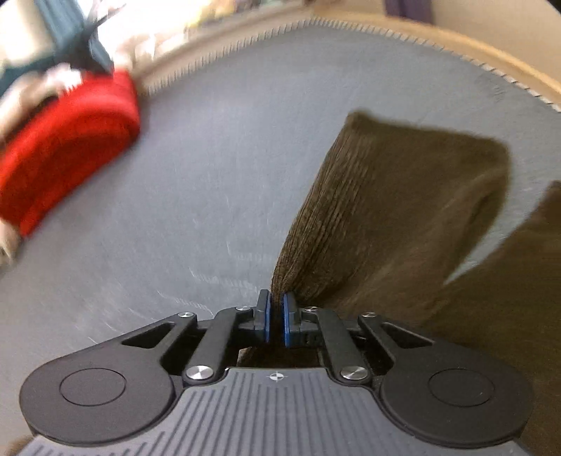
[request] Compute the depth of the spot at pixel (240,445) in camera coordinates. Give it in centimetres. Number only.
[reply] 3.6
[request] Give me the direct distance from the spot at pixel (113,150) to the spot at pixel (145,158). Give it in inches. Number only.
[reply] 6.1
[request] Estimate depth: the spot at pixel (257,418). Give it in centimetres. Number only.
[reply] 4.4
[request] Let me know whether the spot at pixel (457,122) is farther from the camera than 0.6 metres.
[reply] nope
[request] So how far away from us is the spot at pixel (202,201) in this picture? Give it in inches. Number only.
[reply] 15.0
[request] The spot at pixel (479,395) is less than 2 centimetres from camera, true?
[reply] nope
